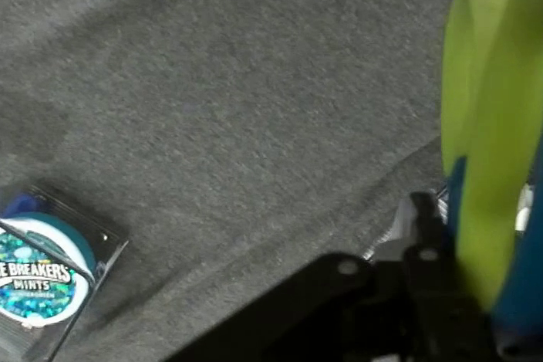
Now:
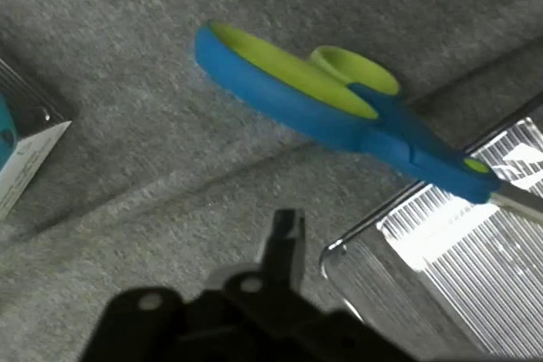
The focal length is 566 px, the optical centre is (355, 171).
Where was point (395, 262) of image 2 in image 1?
hidden
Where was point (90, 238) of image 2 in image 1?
[149, 316]
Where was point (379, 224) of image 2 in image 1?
hidden
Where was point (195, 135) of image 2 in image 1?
[216, 234]
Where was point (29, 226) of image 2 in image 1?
[99, 316]
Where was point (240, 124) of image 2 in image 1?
[246, 222]
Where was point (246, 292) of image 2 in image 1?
on the gripper
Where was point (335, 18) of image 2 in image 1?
[301, 147]
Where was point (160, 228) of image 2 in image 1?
[200, 300]
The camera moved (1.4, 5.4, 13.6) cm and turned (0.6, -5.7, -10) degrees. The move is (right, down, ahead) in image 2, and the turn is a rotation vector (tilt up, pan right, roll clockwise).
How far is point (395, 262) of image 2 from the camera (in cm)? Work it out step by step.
In image 1: hidden, so can't triangulate
Estimated depth ≈ 27.8 cm
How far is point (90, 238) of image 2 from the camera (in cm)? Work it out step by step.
In image 1: (149, 316)
Lens distortion: small
With the camera's turn undone = (149, 316) rotated by (-0.6, 5.7, 10) degrees = (188, 285)
Shift in x = 188 − 90 = 98 px
Pixels from centre = 188 − 355 = -167 px
Depth = (focal length × move right − pixels from centre × move ahead) / shift = (566 × 1.4 − (-167) × 13.6) / 98 = (792.4 − (-2271.2)) / 98 = 3063.6 / 98 = 31.3 cm
